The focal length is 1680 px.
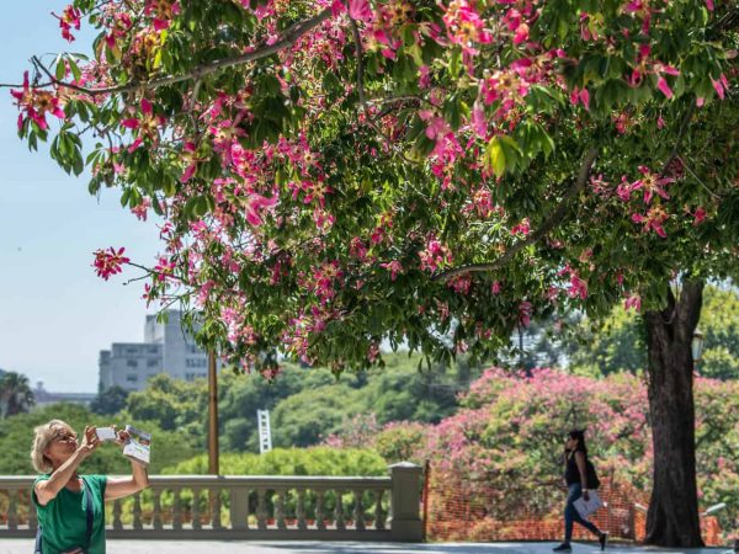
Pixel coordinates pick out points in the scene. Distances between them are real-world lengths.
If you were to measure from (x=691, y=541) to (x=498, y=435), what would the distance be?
21.1m

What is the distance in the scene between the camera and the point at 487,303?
13719 millimetres

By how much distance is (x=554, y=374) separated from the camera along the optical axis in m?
49.9

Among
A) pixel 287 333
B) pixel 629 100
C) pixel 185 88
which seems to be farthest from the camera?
pixel 287 333

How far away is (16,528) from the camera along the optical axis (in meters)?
23.3

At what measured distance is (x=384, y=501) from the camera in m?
35.3

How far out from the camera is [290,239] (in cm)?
1311

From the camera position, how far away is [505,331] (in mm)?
13826

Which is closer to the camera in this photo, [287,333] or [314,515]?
[287,333]

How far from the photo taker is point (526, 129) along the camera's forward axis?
22.6 feet

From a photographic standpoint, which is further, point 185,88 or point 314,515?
point 314,515

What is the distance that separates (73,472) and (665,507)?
17.6 m

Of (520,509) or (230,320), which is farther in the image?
(520,509)

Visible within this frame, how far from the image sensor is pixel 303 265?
13074 millimetres

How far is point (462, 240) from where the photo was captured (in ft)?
44.6

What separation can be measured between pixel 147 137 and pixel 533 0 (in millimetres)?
2402

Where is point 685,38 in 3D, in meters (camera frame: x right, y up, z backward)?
(1.42, 1.07, -7.53)

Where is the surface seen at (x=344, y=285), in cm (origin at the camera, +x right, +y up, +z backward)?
(-19, -6, -1292)

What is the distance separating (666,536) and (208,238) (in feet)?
40.5

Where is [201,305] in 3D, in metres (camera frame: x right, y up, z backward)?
(-1.47, -0.25, -14.71)

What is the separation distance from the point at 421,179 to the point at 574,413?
34406 mm

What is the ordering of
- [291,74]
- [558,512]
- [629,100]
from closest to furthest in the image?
[629,100] < [291,74] < [558,512]

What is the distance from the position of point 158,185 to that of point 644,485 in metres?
38.9
